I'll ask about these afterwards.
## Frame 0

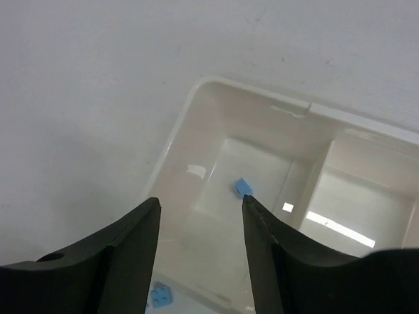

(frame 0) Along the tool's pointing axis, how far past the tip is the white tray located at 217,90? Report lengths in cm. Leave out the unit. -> 9.4
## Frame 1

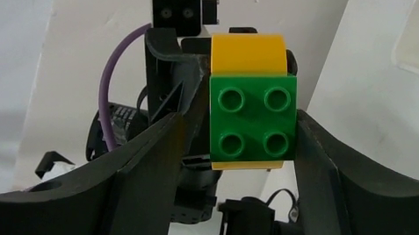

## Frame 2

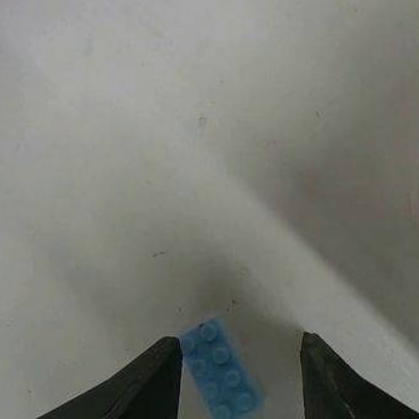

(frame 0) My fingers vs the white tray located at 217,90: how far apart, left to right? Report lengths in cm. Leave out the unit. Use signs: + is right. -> 1.0
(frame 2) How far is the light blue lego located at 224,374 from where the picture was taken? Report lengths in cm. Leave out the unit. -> 15.5
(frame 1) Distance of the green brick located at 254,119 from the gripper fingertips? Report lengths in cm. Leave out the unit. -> 2.1
